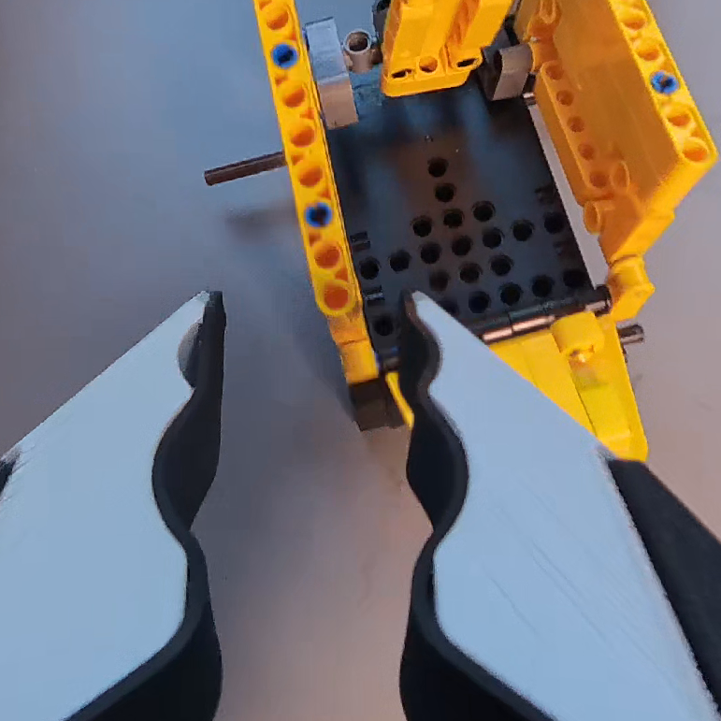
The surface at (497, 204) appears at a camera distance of 18.3 cm.
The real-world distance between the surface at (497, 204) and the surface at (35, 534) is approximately 13.5 cm.
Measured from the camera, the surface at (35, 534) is 8.0 cm away.
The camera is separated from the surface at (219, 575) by 19.6 cm.
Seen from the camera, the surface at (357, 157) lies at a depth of 18.7 cm.
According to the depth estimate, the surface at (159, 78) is 25.2 cm from the camera.
